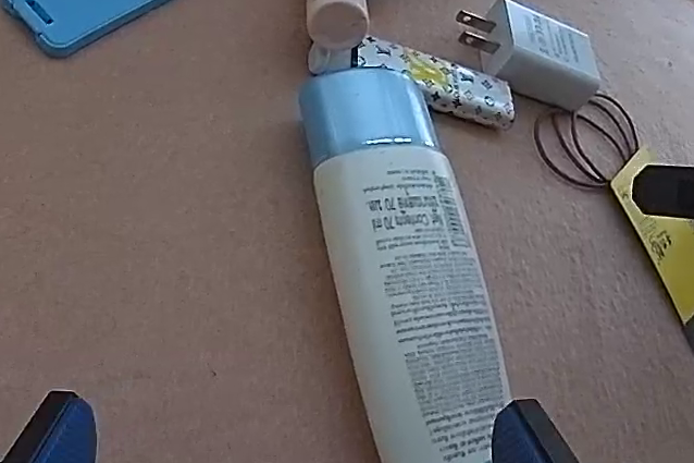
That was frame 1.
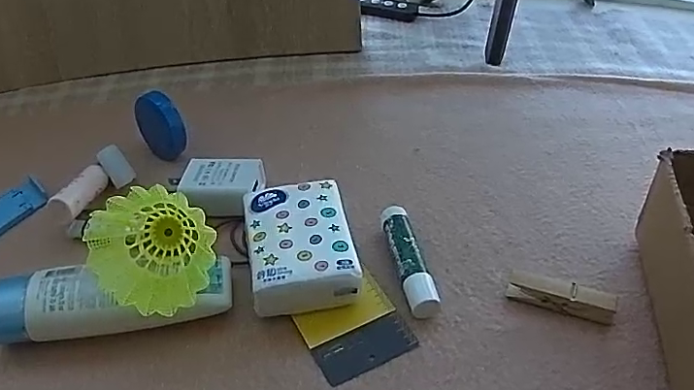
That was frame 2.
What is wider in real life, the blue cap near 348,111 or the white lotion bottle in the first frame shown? white lotion bottle
